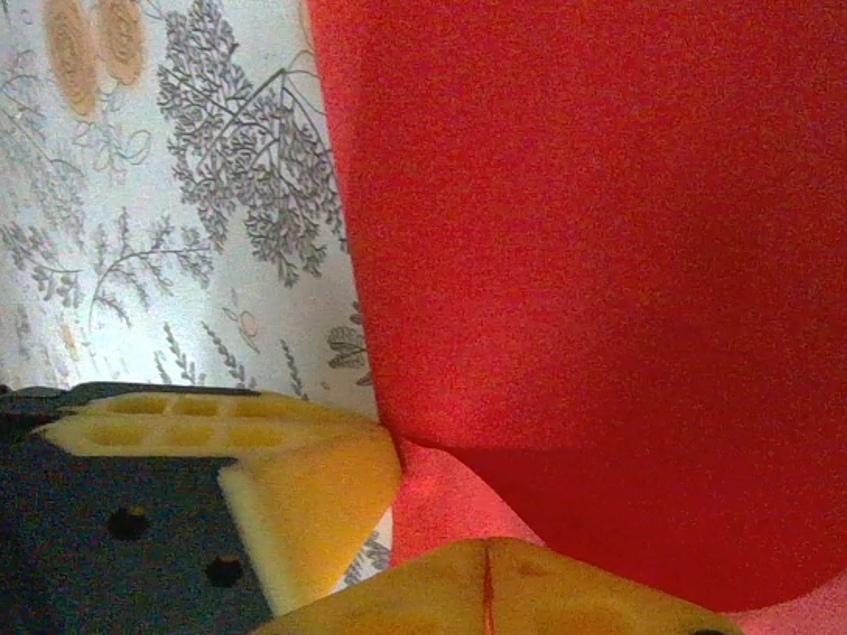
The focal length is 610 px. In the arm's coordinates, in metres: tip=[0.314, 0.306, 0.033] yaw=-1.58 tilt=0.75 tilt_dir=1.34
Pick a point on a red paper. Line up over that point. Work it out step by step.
Red paper: pixel (653, 196)
Going straight down, the gripper lands at: (556, 515)
Error right in the image ≈ 0.014 m
Error up in the image ≈ 0.055 m
Image right, in the arm's axes = (cos(yaw), sin(yaw)) = (cos(-1.58), sin(-1.58)) = (-0.009, -1.000)
Image up, in the arm's axes = (-sin(yaw), cos(yaw)) = (1.000, -0.009)
Move = error right × image right + error up × image up = 0.014 × (-0.009, -1.000) + 0.055 × (1.000, -0.009) = (0.055, -0.014) m
New position = tip + move = (0.314, 0.306) + (0.055, -0.014) = (0.369, 0.292) m
Length of the move = √(0.055² + (-0.014)²) = 0.057 m
Lined up before the move (within 0.02 m)? 0.057 ≥ 0.02, so no
